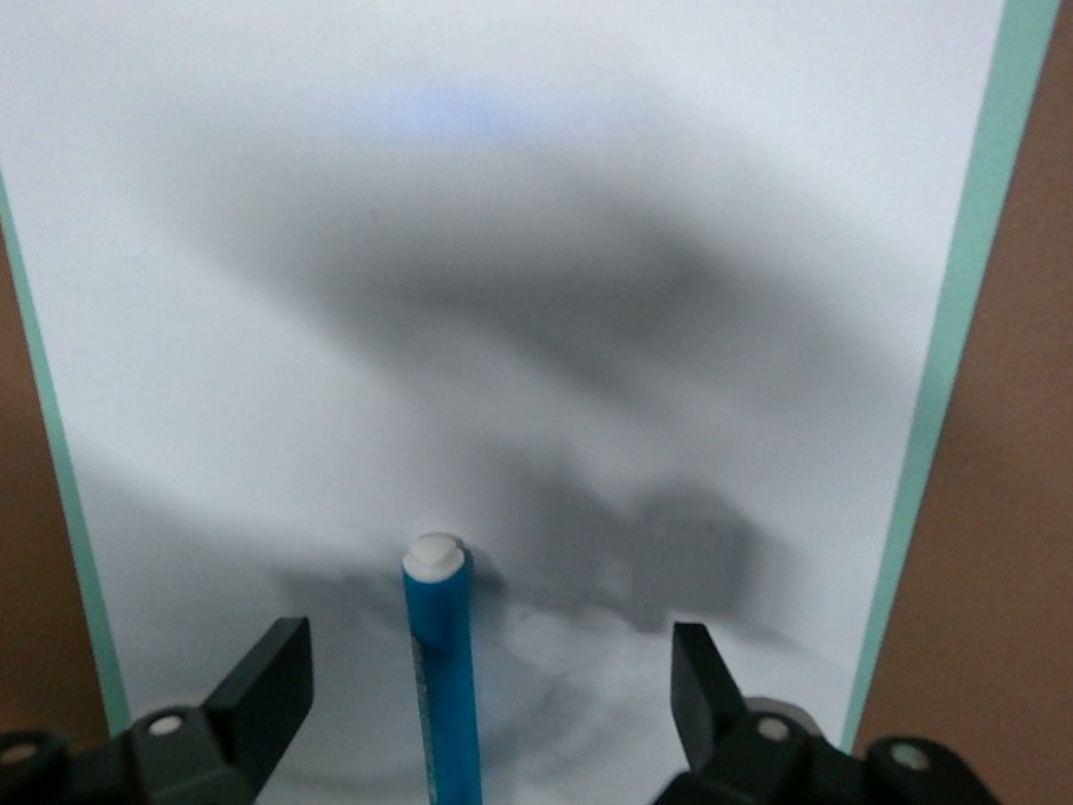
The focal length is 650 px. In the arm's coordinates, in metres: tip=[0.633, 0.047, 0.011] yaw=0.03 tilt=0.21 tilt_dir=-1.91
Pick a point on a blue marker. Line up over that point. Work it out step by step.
Blue marker: at (445, 669)
Spot straight below the gripper: (503, 613)
Error right in the picture ≈ -0.013 m
Error up in the picture ≈ -0.007 m
Picture right, in the arm's axes = (cos(yaw), sin(yaw)) = (cos(0.03), sin(0.03)) = (1.000, 0.030)
Picture up, in the arm's axes = (-sin(yaw), cos(yaw)) = (-0.030, 1.000)
Move = error right · picture right + error up · picture up = -0.013 · (1.000, 0.030) + (-0.007) · (-0.030, 1.000) = (-0.013, -0.007) m
New position = tip + move = (0.633, 0.047) + (-0.013, -0.007) = (0.620, 0.040) m
Distance to move = √((-0.013)² + (-0.007)²) = 0.015 m
Lined up already (within 0.02 m)? 0.015 < 0.02, so yes
